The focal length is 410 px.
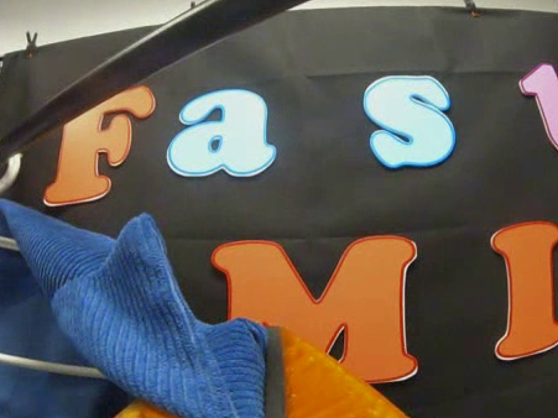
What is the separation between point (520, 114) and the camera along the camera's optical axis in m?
0.693

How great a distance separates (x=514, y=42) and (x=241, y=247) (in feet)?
2.646

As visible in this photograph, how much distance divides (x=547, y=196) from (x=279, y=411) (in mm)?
752

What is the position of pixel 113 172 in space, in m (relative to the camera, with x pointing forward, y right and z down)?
(0.721, -0.320, -0.074)

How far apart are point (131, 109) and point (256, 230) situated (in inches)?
15.65

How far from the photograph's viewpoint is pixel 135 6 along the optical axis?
1.242 m

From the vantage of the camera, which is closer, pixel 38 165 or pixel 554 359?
pixel 554 359

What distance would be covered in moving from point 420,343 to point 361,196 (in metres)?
0.300

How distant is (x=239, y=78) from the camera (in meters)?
0.775

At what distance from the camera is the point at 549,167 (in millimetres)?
653

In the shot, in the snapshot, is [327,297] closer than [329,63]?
Yes

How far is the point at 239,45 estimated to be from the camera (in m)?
0.807

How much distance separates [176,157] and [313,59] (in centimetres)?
36.7

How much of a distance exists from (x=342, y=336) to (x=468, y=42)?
743mm

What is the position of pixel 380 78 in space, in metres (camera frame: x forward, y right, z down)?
(0.746, 0.210, -0.292)

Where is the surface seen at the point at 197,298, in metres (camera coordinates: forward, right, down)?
(0.637, -0.132, 0.171)

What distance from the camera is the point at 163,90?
0.779m

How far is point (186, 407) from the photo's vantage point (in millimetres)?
89

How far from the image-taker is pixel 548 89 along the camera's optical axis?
704 millimetres

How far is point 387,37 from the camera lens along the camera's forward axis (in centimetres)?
78.0
